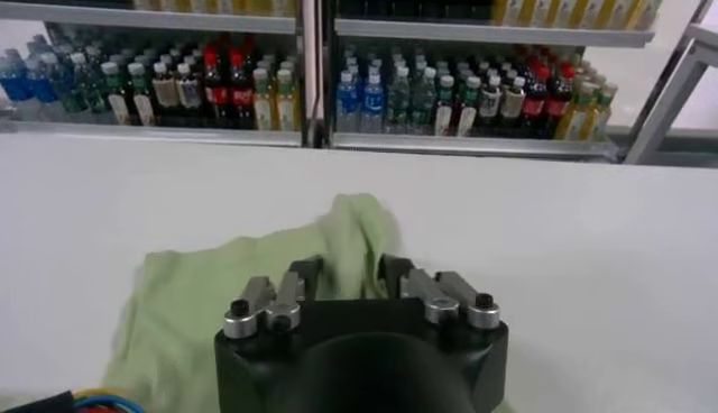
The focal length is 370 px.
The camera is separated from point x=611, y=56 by 1.135 meters.
